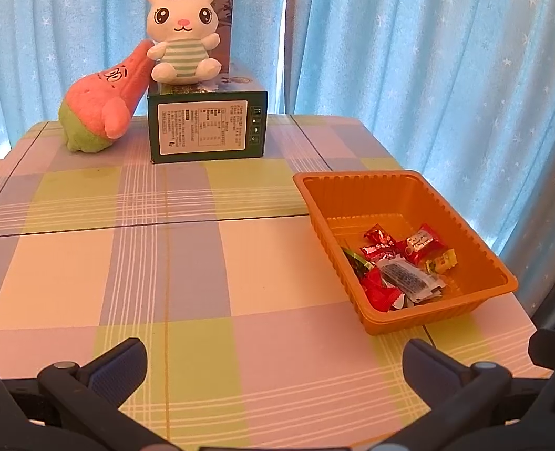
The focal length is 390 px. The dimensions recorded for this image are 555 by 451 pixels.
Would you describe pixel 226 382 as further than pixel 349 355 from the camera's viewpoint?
No

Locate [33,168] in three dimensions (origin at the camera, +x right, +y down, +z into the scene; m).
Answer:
(-0.446, -0.109, 0.618)

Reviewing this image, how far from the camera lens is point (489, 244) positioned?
1.129m

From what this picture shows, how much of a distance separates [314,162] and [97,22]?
0.672 m

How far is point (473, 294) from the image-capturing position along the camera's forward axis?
38.4 cm

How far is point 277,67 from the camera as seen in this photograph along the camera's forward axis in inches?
34.25

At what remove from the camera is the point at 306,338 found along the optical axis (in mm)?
403

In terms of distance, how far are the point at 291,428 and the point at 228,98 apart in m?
0.510

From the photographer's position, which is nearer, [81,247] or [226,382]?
[226,382]

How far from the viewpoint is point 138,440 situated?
6.1cm

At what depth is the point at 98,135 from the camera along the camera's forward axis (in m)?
0.643

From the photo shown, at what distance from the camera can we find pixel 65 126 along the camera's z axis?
64.5 centimetres

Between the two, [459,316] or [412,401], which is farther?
[459,316]

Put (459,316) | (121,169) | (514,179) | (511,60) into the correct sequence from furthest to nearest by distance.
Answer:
1. (514,179)
2. (511,60)
3. (121,169)
4. (459,316)

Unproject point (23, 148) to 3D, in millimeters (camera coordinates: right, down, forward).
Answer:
(-522, -166, 681)

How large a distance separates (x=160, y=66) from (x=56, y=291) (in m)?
0.383

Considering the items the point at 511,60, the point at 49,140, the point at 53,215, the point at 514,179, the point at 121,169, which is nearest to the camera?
the point at 53,215

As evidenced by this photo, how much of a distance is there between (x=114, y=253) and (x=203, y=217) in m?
0.136

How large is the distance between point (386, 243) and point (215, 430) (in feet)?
1.081

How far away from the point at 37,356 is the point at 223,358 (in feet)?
0.653

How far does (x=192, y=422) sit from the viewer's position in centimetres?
31.2

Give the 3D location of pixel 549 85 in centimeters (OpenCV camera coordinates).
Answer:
(71.9, -38.3, 81.5)

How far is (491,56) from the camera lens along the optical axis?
0.855 meters
